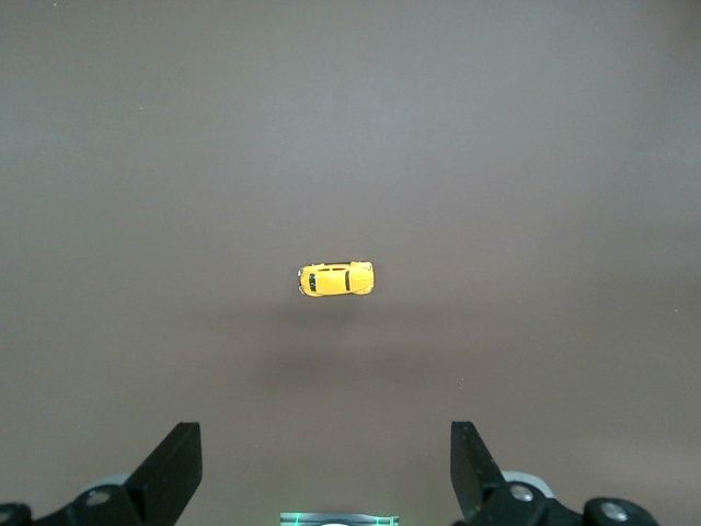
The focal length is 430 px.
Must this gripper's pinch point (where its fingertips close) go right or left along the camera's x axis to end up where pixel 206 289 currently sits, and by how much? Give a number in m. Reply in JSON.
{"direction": "left", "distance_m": 0.210}

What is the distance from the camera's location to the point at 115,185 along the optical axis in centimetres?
61.0

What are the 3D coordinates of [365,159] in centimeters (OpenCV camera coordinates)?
(1.6, -15.3, 60.1)

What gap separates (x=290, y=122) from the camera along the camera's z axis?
59.3cm

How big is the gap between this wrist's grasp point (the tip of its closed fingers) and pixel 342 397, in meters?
0.515

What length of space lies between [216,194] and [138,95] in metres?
0.171

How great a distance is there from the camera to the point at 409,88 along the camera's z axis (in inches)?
23.02

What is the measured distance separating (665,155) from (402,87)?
0.386 metres

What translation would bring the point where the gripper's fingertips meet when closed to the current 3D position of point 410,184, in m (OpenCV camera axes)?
(0.091, -0.181, 0.442)

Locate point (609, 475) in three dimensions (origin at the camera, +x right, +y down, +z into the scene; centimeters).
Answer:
(41.2, 33.4, 67.8)

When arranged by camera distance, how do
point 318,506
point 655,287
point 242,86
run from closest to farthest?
point 242,86 < point 655,287 < point 318,506

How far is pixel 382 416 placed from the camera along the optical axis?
66.5 centimetres

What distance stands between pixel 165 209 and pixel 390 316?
365 millimetres

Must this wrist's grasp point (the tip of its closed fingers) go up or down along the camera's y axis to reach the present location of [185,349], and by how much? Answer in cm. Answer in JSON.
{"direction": "down", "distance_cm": 6.3}

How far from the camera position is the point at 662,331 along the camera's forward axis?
639 mm

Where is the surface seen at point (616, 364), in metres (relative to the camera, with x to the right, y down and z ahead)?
(0.404, 0.149, 0.648)

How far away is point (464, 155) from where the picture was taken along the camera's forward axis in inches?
23.59

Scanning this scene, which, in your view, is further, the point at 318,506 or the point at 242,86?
the point at 318,506

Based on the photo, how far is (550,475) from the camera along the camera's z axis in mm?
678

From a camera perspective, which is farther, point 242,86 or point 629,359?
point 629,359

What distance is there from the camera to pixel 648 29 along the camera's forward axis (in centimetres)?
57.0

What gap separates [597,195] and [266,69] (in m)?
0.501

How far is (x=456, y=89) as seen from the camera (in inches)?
23.01

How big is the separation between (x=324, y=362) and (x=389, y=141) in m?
0.340

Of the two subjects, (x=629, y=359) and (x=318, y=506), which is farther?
(x=318, y=506)

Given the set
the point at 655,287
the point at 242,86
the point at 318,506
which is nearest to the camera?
the point at 242,86

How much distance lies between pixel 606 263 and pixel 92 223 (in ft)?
2.491
